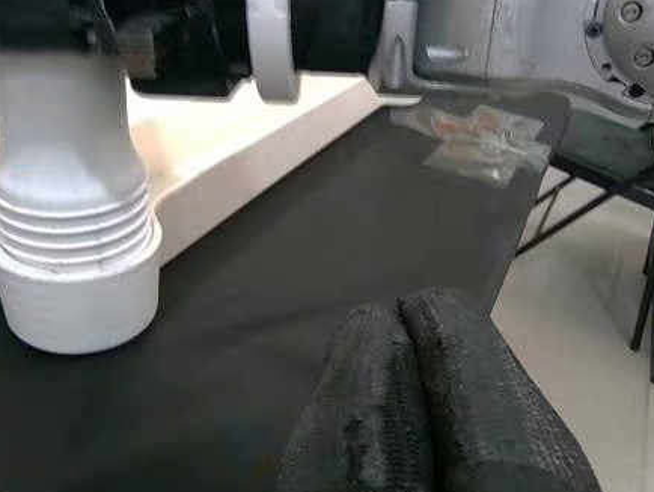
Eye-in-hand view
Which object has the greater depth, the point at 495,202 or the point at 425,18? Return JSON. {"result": "point at 495,202"}
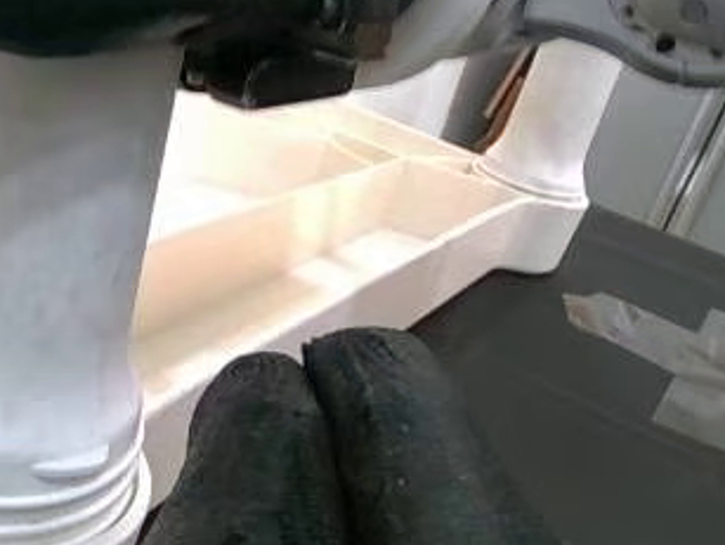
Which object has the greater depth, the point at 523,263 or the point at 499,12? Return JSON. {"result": "point at 523,263"}
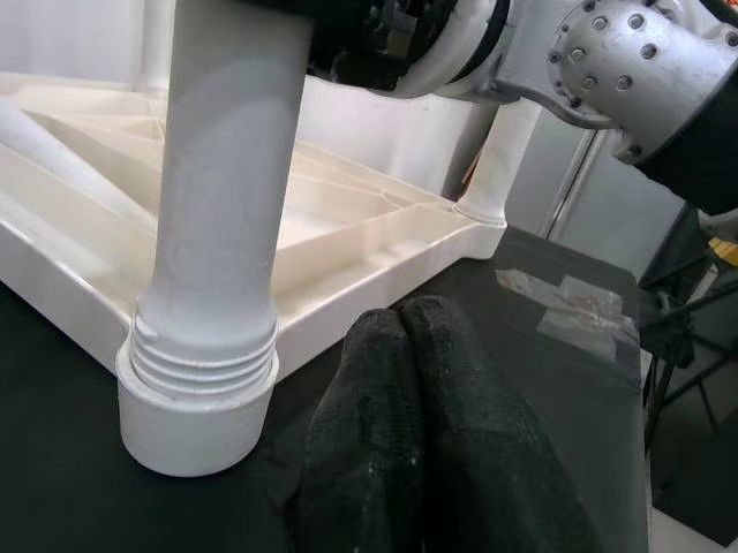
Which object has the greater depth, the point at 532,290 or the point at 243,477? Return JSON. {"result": "point at 532,290"}
